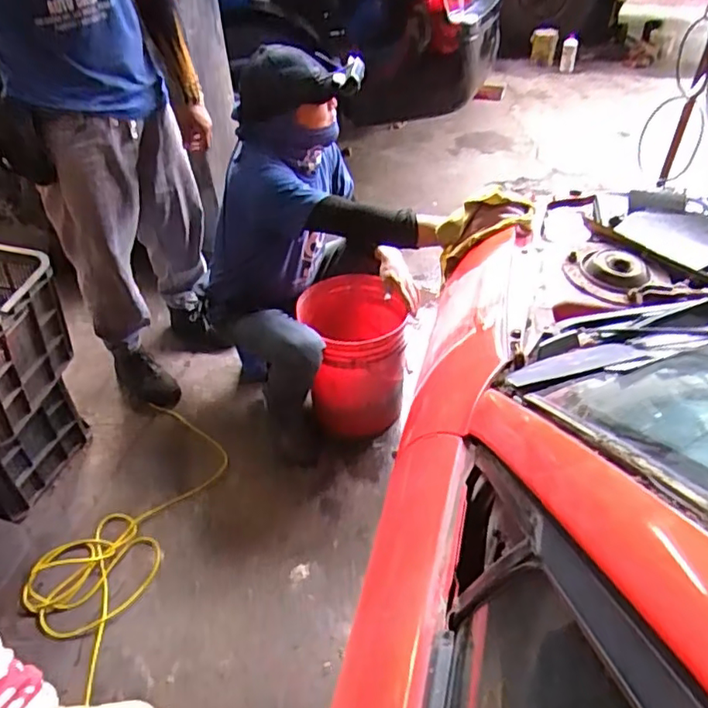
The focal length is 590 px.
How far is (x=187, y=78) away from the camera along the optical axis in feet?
4.997

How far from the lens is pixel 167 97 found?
1621 mm

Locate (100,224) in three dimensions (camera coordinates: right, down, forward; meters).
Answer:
(-0.690, -0.353, 1.614)

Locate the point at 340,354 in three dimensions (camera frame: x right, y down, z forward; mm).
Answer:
(-35, 1, 1534)

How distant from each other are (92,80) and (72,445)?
98.2cm

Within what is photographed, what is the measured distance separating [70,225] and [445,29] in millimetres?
1826

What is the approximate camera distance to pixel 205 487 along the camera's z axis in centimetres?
167.5

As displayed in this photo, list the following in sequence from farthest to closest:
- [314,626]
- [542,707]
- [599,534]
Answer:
1. [314,626]
2. [542,707]
3. [599,534]

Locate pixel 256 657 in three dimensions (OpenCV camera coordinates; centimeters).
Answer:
(-21.6, 66.7, 130.6)

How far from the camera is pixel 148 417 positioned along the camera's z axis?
188.5cm

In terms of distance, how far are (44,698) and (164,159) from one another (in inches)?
60.62

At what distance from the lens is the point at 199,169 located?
2.452 m

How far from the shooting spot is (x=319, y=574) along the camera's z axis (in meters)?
1.439

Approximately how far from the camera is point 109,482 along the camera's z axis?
5.733 ft

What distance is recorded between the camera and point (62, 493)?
5.589ft

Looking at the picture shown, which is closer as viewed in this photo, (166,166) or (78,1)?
(78,1)

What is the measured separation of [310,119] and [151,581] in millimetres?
1161

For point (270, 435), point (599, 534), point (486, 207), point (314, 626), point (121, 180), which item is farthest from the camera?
point (270, 435)

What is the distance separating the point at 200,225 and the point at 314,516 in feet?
3.145

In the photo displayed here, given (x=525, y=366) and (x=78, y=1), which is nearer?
(x=525, y=366)

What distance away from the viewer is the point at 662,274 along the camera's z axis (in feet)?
3.171

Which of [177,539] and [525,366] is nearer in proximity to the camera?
[525,366]

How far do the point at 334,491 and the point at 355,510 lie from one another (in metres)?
0.083
